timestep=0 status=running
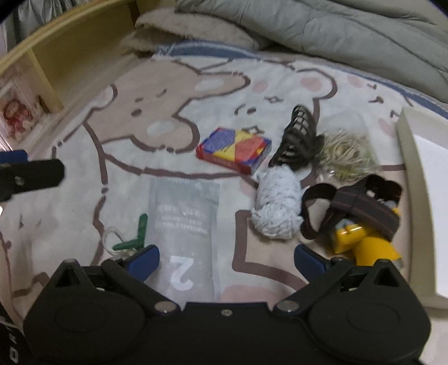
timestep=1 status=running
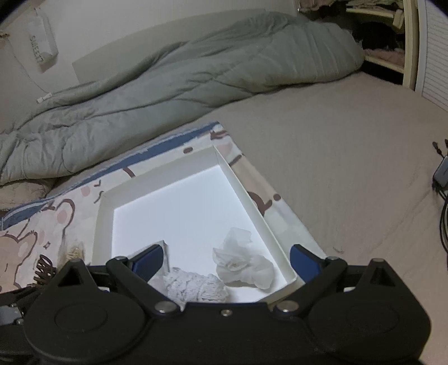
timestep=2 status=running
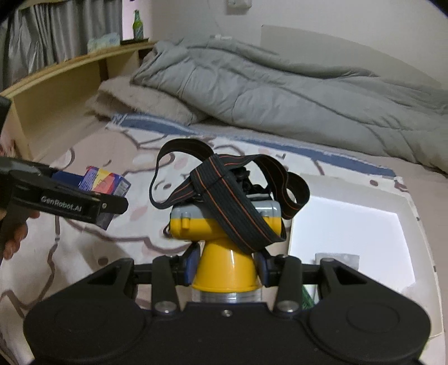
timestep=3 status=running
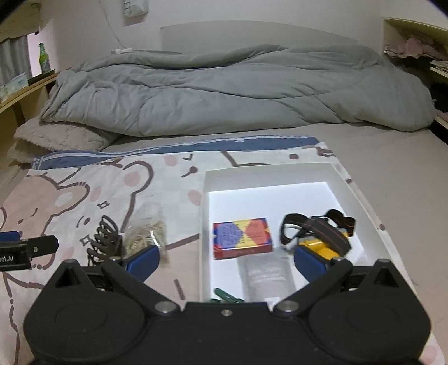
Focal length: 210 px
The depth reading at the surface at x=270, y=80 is sixty-three centimetres.
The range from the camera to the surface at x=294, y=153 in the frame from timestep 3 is fifty centimetres.
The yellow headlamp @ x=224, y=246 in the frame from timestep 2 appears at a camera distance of twelve centimetres.
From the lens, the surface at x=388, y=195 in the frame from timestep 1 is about thirty-one centimetres away.
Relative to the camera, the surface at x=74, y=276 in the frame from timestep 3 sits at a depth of seven centimetres.
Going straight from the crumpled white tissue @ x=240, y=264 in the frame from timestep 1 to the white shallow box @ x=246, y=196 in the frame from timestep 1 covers eleven centimetres.
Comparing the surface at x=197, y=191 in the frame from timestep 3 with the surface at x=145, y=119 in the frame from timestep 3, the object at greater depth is the surface at x=145, y=119 in the frame from timestep 3.
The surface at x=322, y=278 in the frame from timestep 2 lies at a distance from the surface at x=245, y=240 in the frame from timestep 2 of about five centimetres.
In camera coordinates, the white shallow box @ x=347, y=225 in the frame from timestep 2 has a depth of thirty-five centimetres.
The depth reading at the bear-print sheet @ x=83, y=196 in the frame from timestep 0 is twenty-six centimetres.
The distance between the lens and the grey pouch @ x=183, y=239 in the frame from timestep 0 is eighteen centimetres.
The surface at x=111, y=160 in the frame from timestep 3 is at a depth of fifty centimetres.
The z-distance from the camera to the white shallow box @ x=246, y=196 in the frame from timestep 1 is thirty-one centimetres.
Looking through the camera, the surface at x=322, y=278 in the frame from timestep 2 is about eight centimetres away.
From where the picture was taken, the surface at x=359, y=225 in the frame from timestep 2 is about thirty-five centimetres away.
